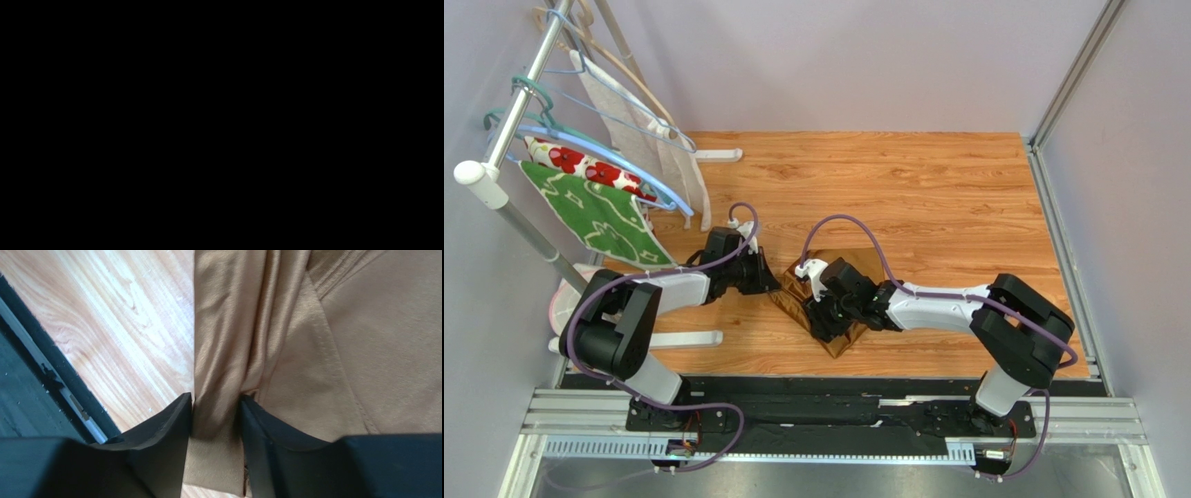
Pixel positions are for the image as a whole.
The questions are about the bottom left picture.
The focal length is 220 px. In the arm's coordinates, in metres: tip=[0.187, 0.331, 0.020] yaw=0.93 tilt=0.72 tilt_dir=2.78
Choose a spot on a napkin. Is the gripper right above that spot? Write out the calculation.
Napkin: pixel (373, 328)
Going straight down, the gripper lands at: (217, 398)
Gap right in the picture ≈ 0.090 m
Gap up in the picture ≈ 0.046 m
Picture right, in the arm's axes = (cos(yaw), sin(yaw)) = (cos(0.93), sin(0.93)) = (0.598, 0.802)
Picture up, in the arm's axes = (-sin(yaw), cos(yaw)) = (-0.802, 0.598)
Move = gap right * picture right + gap up * picture up = 0.090 * (0.598, 0.802) + 0.046 * (-0.802, 0.598) = (0.017, 0.100) m
New position = tip + move = (0.187, 0.331) + (0.017, 0.100) = (0.204, 0.431) m
Length of the move = sqrt(0.017^2 + 0.100^2) = 0.101 m
Lined up (within 0.02 m)? 0.101 >= 0.02, so no
